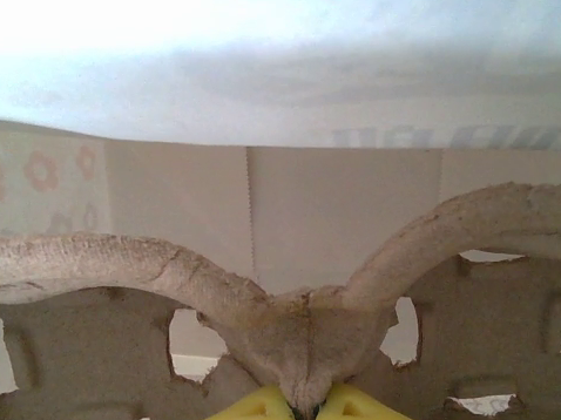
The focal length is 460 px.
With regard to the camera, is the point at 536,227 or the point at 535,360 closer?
the point at 536,227

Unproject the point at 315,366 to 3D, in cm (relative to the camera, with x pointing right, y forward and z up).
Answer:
(0.6, 8.4, -2.9)

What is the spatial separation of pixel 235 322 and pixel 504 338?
2.66 inches

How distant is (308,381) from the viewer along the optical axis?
8.3cm

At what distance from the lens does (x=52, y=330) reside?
109 mm

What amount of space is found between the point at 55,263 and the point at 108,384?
4.5 centimetres

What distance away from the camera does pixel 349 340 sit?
85mm

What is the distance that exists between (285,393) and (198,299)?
0.92 inches

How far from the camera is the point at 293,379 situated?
3.27 inches

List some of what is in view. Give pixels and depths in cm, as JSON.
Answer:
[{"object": "grey-brown carrier", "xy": [304, 339], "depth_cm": 8.5}]

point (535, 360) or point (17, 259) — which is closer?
point (17, 259)

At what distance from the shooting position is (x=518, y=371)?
0.109m

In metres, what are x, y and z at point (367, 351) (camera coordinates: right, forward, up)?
(0.017, 0.086, -0.027)

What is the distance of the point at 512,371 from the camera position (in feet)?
0.358

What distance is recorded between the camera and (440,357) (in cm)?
10.8

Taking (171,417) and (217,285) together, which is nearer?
(217,285)

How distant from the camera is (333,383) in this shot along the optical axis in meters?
0.085
